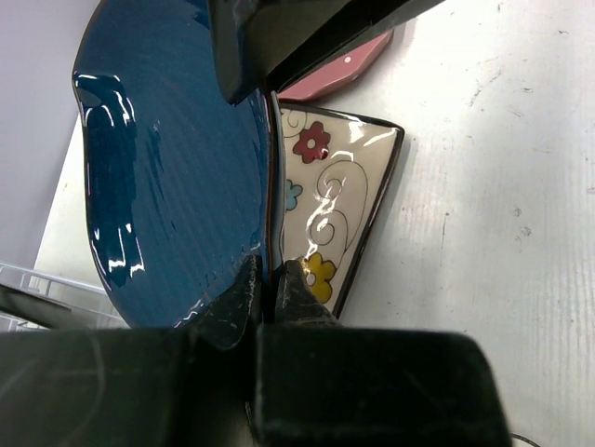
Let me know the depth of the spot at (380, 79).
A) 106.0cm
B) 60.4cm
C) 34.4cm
C)
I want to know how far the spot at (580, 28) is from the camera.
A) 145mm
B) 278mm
B)
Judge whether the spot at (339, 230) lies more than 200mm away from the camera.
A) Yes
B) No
A)
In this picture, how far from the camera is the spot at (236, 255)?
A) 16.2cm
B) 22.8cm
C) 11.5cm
A)
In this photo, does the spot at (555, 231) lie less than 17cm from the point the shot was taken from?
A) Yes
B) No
B)
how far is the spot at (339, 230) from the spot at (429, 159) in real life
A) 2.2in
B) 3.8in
B)
